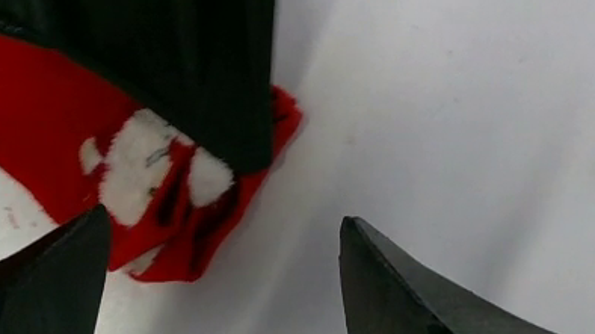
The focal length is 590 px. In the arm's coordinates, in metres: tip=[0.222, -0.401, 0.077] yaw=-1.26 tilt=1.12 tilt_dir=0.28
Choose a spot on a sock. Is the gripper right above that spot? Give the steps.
Sock: at (62, 130)
Going straight down, the gripper lands at: (219, 239)
Gap right in the picture ≈ -0.056 m
Gap up in the picture ≈ 0.037 m
Picture right, in the arm's axes = (cos(yaw), sin(yaw)) = (cos(-1.26), sin(-1.26)) = (0.306, -0.952)
Picture up, in the arm's axes = (-sin(yaw), cos(yaw)) = (0.952, 0.306)
Move = gap right × picture right + gap up × picture up = -0.056 × (0.306, -0.952) + 0.037 × (0.952, 0.306) = (0.018, 0.065) m
Goal = tip + move = (0.222, -0.401) + (0.018, 0.065) = (0.240, -0.336) m
Length of the move = √(0.018² + 0.065²) = 0.067 m
Lined up (within 0.02 m)? 0.067 ≥ 0.02, so no
